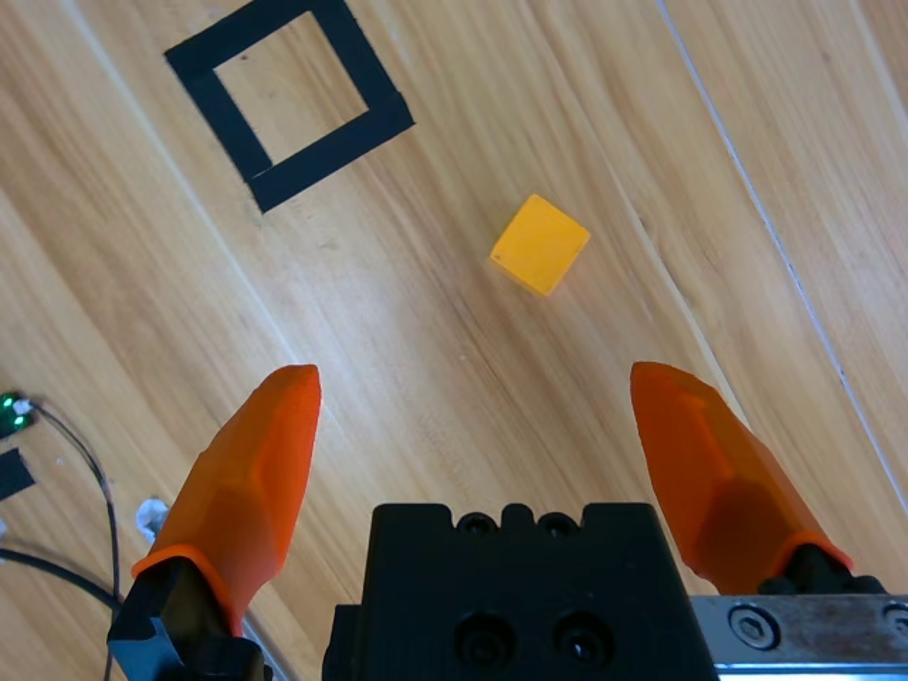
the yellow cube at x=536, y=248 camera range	28.9 cm.
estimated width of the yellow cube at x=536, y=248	3.9 cm.
